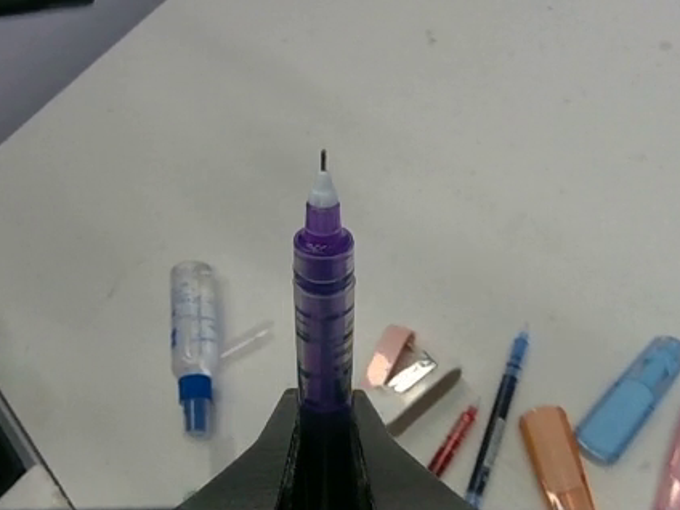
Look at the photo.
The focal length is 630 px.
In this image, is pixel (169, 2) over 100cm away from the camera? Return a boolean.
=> False
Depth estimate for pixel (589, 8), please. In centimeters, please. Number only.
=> 52.4
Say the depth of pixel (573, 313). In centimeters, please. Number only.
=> 39.3
